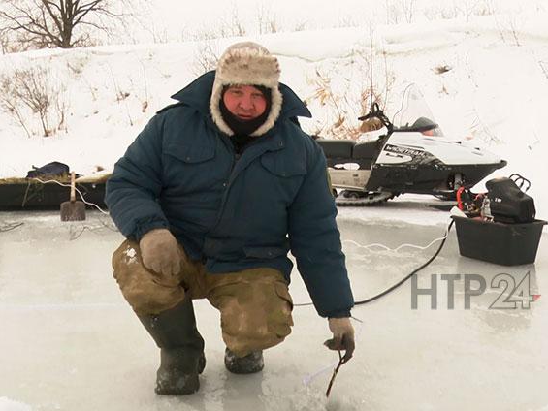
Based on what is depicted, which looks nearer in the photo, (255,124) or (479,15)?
(255,124)

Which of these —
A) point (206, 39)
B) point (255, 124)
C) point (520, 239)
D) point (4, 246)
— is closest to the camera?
point (255, 124)

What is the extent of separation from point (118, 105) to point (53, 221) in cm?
765

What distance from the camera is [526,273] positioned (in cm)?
279

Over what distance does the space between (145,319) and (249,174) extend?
43 centimetres

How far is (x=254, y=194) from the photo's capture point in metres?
1.57

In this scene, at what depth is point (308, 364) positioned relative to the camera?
1.80 metres

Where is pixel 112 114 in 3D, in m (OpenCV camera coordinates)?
(-2.83, -1.60, 11.24)

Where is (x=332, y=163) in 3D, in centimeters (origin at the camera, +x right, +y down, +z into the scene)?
(45, -32, 492)

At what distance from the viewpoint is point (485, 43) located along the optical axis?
30.9ft

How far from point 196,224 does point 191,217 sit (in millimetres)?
22

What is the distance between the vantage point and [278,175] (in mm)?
1568

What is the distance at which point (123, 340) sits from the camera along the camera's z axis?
1.97 metres

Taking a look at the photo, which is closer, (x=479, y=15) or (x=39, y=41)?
(x=479, y=15)

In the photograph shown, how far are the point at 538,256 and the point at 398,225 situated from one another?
1052mm

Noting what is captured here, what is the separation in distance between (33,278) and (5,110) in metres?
10.1

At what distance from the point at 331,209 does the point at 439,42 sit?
351 inches

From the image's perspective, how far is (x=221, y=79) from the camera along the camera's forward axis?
1531 mm

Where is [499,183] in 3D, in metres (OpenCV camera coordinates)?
(1.03, -0.10, 2.92)

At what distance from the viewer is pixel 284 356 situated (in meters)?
1.87

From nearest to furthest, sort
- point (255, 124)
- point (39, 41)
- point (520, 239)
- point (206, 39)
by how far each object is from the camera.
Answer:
point (255, 124), point (520, 239), point (206, 39), point (39, 41)

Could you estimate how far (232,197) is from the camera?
1560 millimetres

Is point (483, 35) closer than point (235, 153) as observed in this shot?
No
